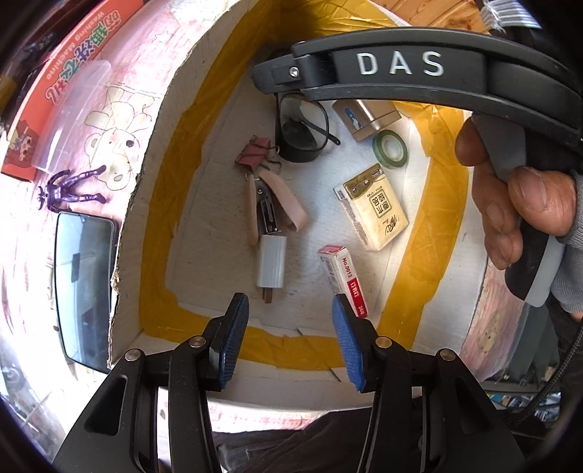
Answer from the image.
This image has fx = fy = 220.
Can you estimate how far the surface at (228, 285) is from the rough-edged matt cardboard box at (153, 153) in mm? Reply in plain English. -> The real-world distance between the rough-edged matt cardboard box at (153, 153) and the surface at (228, 285) is approximately 137 mm.
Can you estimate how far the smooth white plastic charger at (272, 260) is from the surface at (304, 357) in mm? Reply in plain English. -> The real-world distance between the surface at (304, 357) and the smooth white plastic charger at (272, 260) is approximately 78 mm.
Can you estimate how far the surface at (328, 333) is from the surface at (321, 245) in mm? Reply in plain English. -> The real-world distance between the surface at (321, 245) and the surface at (328, 333) is approximately 93 mm.
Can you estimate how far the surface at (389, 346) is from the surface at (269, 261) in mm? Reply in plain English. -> The real-world distance between the surface at (269, 261) and the surface at (389, 346) is approximately 118 mm.
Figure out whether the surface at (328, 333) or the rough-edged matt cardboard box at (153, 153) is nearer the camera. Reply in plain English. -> Comparing the rough-edged matt cardboard box at (153, 153) with the surface at (328, 333), the nearer to the camera is the rough-edged matt cardboard box at (153, 153).
